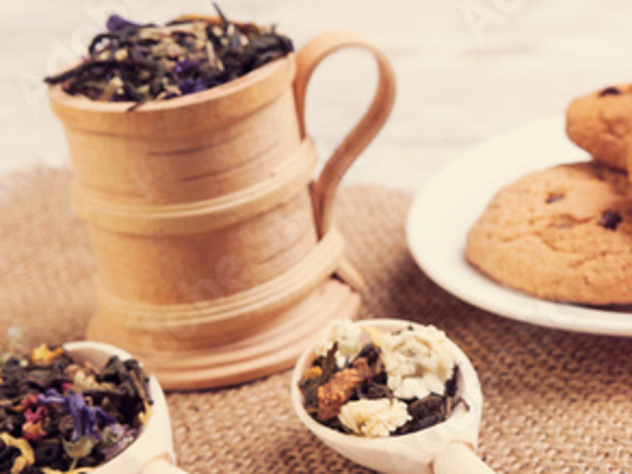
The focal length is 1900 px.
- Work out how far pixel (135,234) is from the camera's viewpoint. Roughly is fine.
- 492 mm
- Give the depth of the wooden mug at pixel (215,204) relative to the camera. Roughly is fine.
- 490 mm
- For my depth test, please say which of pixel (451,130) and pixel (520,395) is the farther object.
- pixel (451,130)
